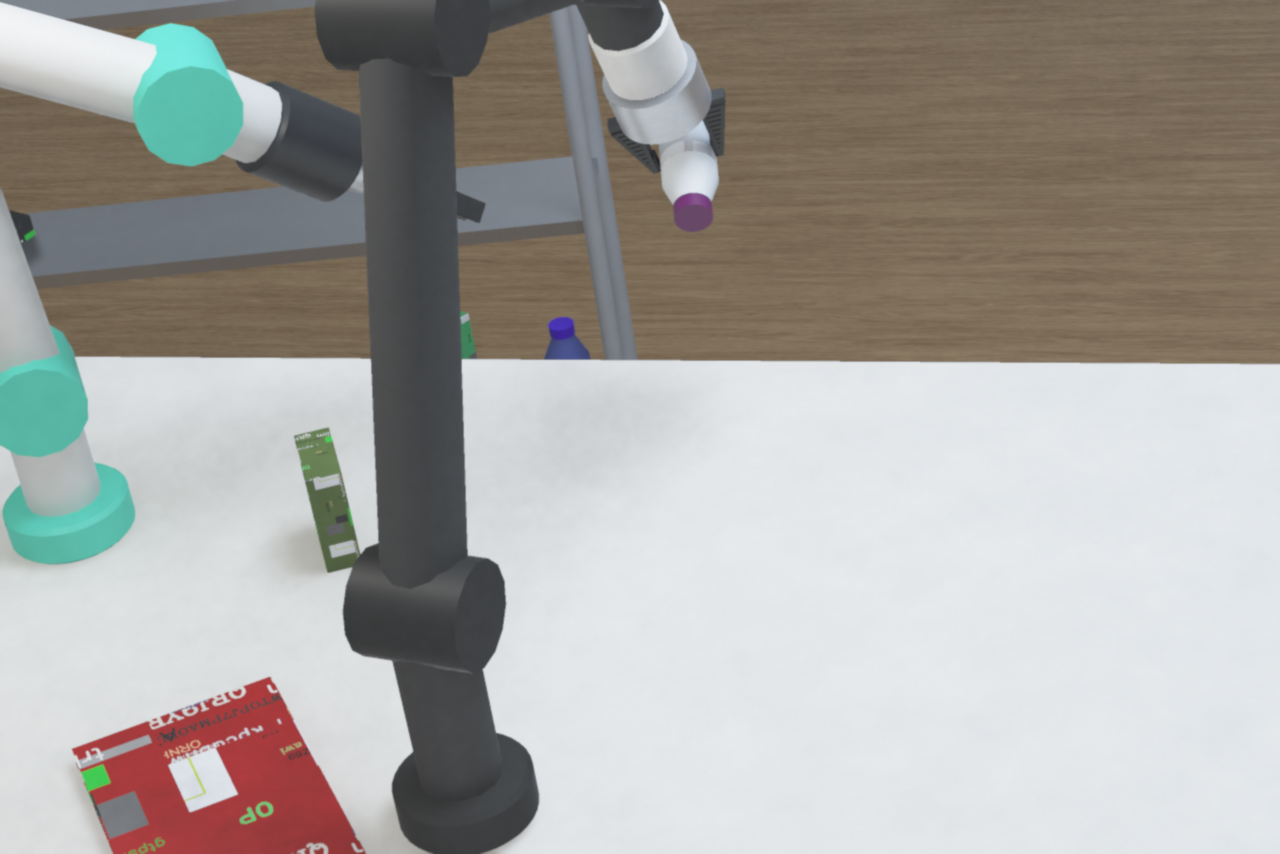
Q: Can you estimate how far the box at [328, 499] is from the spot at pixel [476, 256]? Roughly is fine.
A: 2.2 metres
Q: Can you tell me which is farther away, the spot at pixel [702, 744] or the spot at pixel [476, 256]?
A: the spot at pixel [476, 256]
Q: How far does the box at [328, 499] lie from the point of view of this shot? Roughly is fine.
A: 2.0 metres
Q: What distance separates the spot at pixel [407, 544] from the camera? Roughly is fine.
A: 1.7 metres
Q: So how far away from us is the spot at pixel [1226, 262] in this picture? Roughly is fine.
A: 3.9 metres
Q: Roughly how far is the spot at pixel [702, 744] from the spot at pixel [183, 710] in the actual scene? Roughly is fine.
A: 0.4 metres
